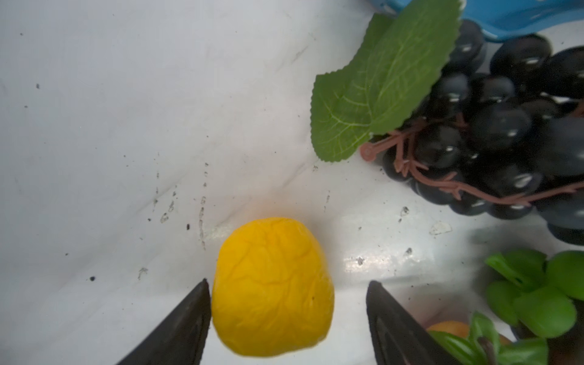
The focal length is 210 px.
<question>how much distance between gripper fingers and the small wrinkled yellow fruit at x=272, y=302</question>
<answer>approximately 2.2 cm</answer>
